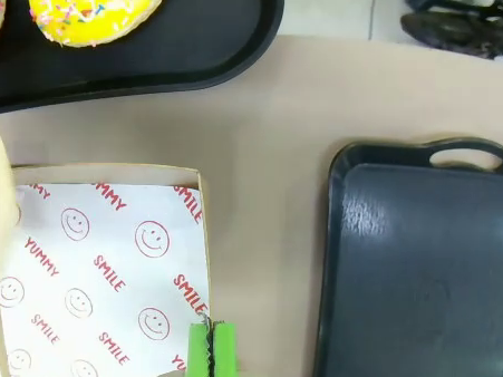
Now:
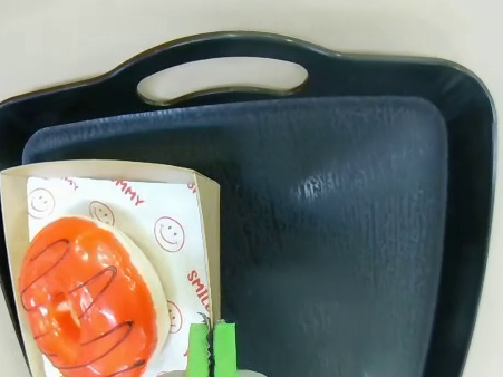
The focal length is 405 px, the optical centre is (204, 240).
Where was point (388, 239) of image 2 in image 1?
out of view
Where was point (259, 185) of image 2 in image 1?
[469, 217]
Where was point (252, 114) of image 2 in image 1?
[471, 179]
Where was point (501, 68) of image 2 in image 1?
out of view
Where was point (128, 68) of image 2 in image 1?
[438, 145]
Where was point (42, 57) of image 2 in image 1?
[365, 119]
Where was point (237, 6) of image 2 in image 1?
[468, 119]
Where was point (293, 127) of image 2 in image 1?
[487, 189]
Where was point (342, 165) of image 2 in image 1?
out of view
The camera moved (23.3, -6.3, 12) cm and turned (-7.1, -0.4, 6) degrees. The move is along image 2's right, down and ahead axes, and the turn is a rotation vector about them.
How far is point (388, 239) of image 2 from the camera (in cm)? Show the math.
Match in image 1: out of view, so can't triangulate
Depth ~ 21.8 cm
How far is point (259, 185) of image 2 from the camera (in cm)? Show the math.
Match in image 1: (469, 217)
Lens distortion: too large to triangulate
Depth ~ 21.6 cm
